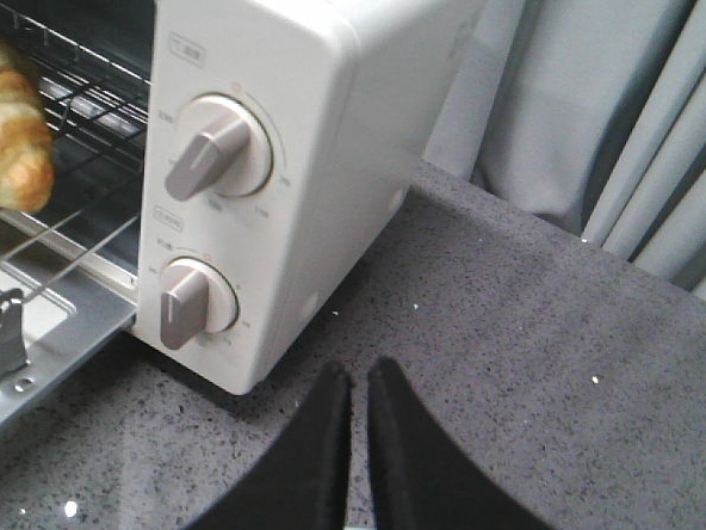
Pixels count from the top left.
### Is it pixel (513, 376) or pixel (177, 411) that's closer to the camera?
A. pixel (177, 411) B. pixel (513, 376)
A. pixel (177, 411)

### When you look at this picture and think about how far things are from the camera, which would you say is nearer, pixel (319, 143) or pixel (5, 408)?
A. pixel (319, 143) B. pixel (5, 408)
A. pixel (319, 143)

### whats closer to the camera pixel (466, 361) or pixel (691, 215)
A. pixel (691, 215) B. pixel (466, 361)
B. pixel (466, 361)

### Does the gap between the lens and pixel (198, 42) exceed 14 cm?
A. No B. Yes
B. Yes

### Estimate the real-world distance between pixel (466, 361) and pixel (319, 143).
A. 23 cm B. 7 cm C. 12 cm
A. 23 cm

